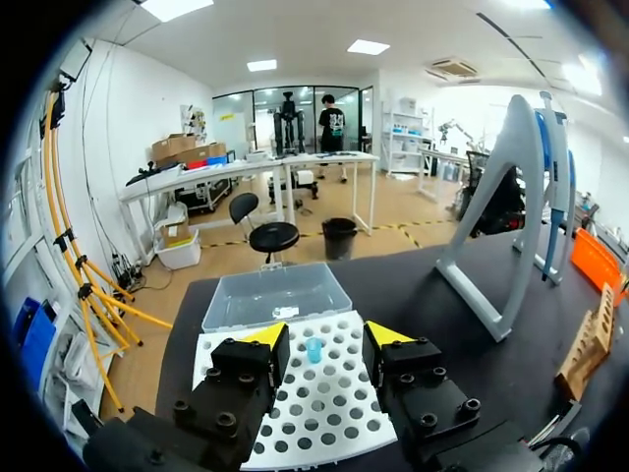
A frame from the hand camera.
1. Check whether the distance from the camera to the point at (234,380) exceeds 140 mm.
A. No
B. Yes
A
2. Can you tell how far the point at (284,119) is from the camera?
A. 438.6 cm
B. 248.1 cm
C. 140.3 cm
B
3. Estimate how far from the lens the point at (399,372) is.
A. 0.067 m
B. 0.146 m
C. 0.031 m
A
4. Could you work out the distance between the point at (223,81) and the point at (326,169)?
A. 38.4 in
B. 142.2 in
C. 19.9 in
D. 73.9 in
B
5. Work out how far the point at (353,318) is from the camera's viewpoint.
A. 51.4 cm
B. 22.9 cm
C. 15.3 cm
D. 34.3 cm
C
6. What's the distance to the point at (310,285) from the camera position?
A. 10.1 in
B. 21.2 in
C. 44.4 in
A
